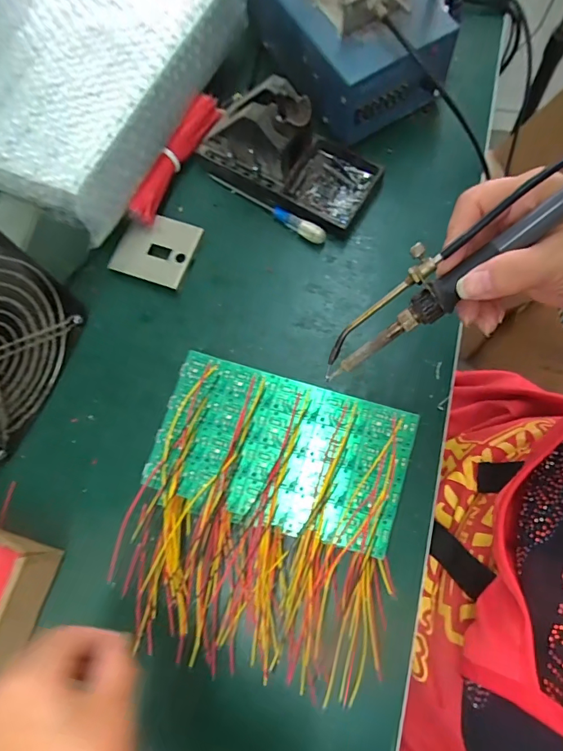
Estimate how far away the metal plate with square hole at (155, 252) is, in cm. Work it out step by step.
Edges: (121, 238), (192, 260)
Real size across the view ≈ 6.6 cm
Size in the image = √((192 − 121)² + (260 − 238)²) = 74 px
Focal length ≈ 440 px
Depth = focal length × real size / size in the image = 440 × 6.6 / 74 = 39.2 cm
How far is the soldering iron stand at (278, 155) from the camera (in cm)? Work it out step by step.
Edges: (224, 110), (365, 209)
Real size across the view ≈ 15.0 cm
Size in the image = √((365 − 224)² + (209 − 110)²) = 172 px
Depth = focal length × real size / size in the image = 440 × 15.0 / 172 = 38.4 cm
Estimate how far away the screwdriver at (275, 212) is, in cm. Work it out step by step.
Edges: (209, 177), (326, 236)
Real size across the view ≈ 11.9 cm
Size in the image = √((326 − 209)² + (236 − 177)²) = 131 px
Depth = focal length × real size / size in the image = 440 × 11.9 / 131 = 40.0 cm
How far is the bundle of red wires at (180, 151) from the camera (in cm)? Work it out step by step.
Edges: (213, 97), (134, 221)
Real size across the view ≈ 13.2 cm
Size in the image = √((213 − 134)² + (221 − 97)²) = 147 px
Depth = focal length × real size / size in the image = 440 × 13.2 / 147 = 39.5 cm
